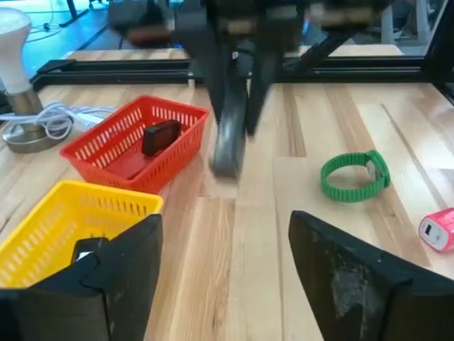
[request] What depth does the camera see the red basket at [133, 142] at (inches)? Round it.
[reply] The red basket sits about 17 in away.
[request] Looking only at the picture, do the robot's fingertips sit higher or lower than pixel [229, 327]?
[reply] The robot's fingertips are higher in the picture.
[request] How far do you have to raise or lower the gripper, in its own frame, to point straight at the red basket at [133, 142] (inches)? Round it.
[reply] Move the gripper 2 in down.
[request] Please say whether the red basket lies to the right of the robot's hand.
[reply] No
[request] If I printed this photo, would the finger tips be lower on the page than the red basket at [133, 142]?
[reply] Yes.
